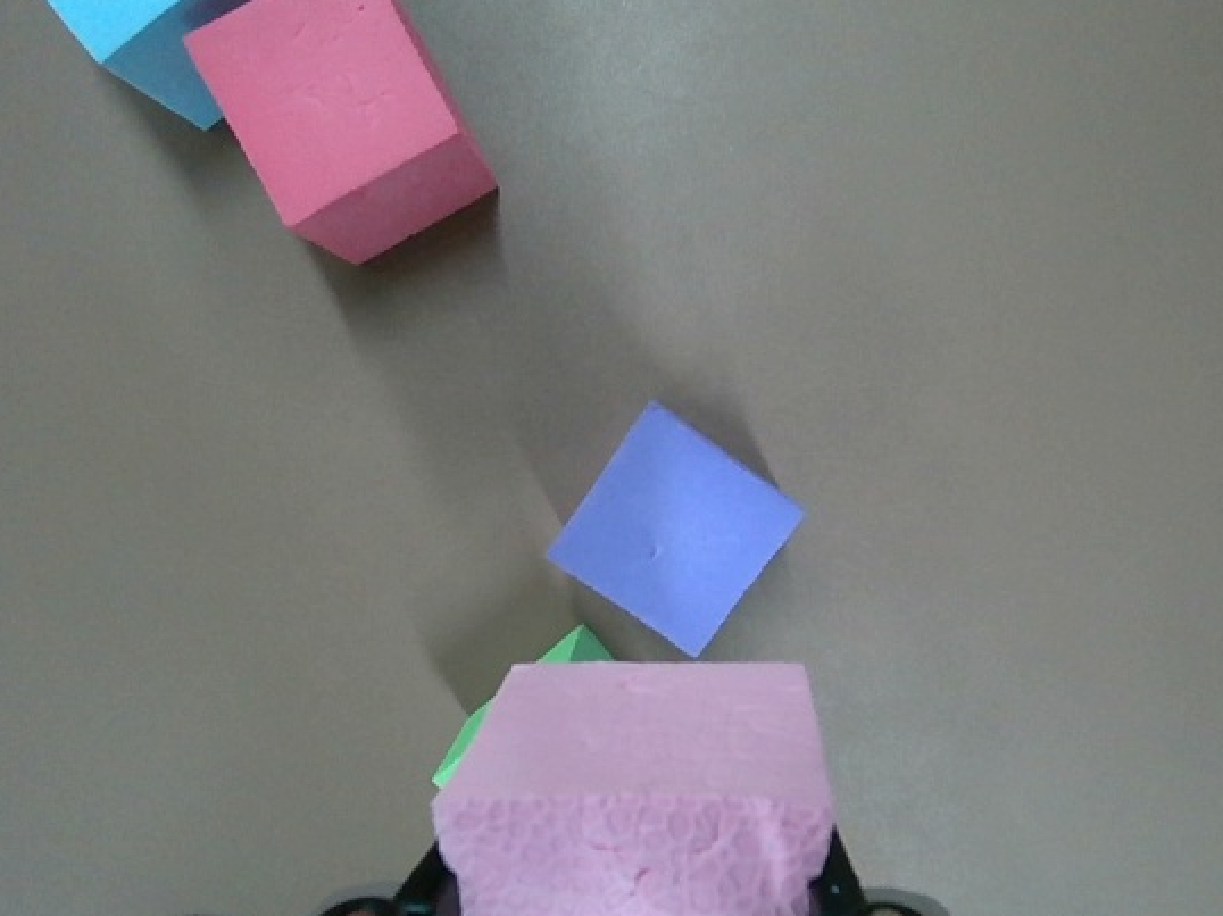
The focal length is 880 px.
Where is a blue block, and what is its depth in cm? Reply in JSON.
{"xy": [676, 530], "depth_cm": 28.0}
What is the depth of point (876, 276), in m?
0.33
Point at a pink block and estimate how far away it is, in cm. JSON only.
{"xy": [333, 94], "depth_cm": 25.5}
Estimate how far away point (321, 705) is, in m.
0.34
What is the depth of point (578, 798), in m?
0.12
